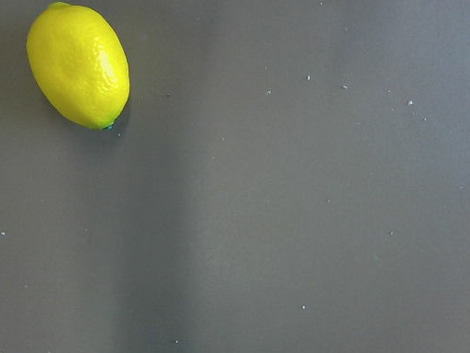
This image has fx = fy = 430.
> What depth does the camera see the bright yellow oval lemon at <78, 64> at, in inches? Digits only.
11.2
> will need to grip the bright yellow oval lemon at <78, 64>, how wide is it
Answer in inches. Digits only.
2.5
